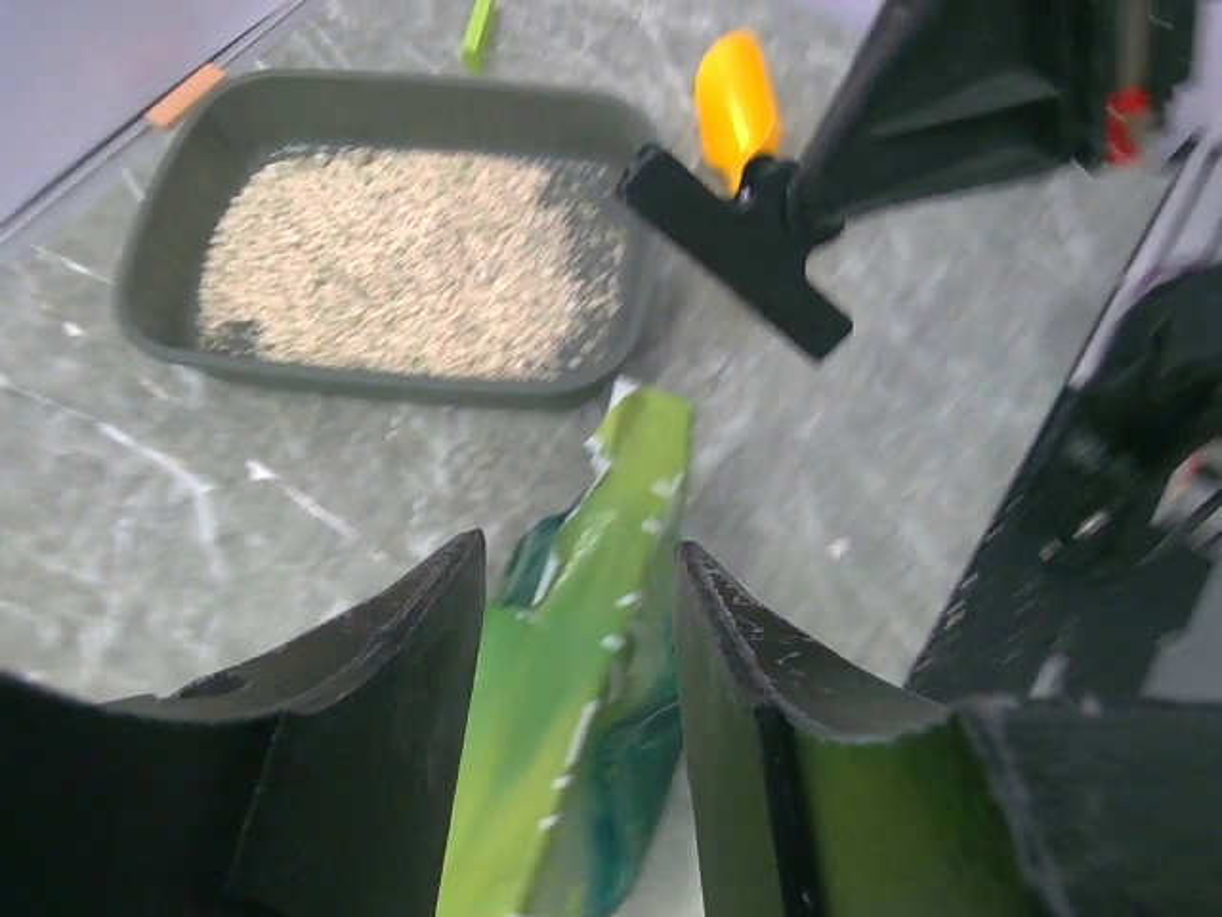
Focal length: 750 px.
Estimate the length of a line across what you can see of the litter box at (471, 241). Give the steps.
True size ≈ 35.8 cm
Edges: (137, 218), (657, 255)
Size in pixels = √((657 - 137)² + (255 - 218)²) = 521 px
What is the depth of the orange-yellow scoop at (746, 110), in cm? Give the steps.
True size ≈ 6.0 cm
Edges: (698, 120), (775, 105)
Size in pixels = √((775 - 698)² + (120 - 105)²) = 78 px
Distance from the camera = focal length · true size / size in pixels = 750 · 6.0 / 78 = 57.7 cm
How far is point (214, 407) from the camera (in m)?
0.52
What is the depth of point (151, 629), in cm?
46.2
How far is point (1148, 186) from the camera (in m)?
0.59
